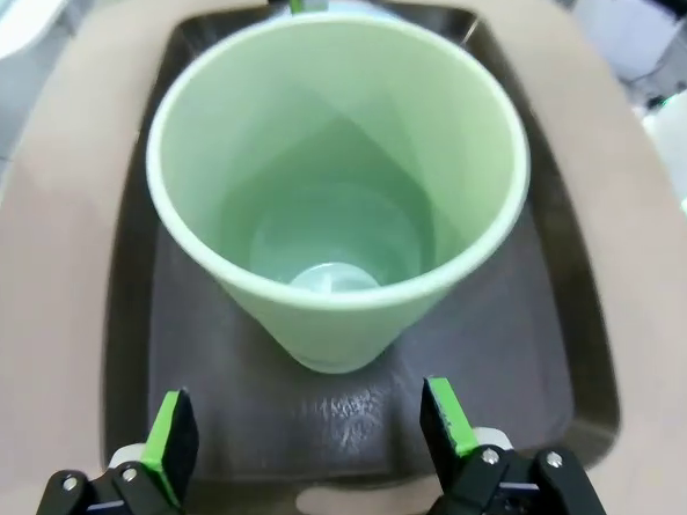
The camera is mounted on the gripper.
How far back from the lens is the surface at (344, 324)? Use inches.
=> ~3.6 inches
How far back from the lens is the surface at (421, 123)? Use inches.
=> ~5.2 inches
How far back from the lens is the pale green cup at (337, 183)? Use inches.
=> ~7.0 inches
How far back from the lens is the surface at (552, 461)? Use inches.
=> ~3.5 inches
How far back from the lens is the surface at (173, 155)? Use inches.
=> ~3.8 inches
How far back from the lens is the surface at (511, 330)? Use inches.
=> ~9.5 inches
